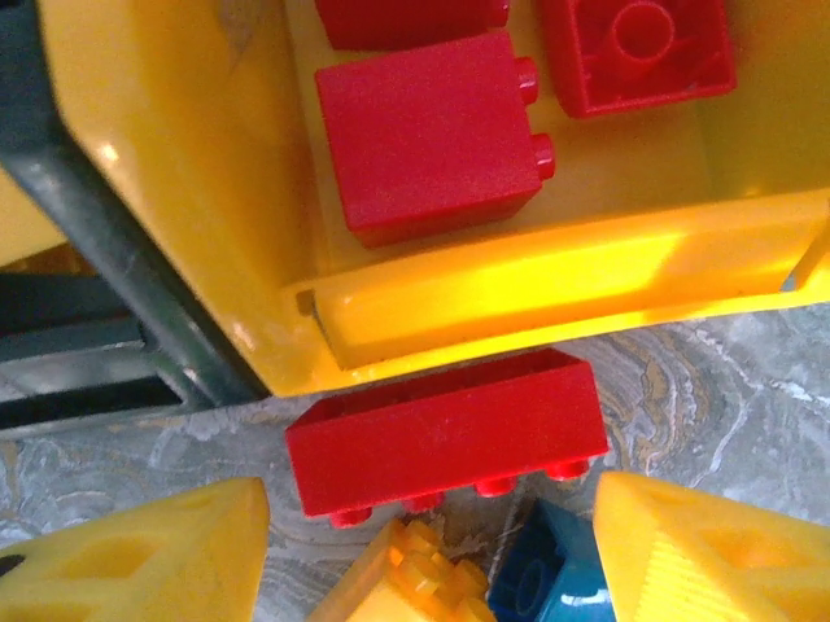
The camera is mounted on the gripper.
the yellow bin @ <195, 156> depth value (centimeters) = 6.3
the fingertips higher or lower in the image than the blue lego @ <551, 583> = higher
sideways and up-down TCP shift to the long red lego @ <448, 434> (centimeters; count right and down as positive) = (0.4, -0.6)
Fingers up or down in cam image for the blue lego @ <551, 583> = down
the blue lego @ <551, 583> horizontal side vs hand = right
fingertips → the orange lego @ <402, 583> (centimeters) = 2.6
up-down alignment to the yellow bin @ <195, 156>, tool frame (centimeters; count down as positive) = -6.2
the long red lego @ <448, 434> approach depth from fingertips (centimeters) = 1.3
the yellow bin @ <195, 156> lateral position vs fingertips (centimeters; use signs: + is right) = -2.9
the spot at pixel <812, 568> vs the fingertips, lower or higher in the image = lower
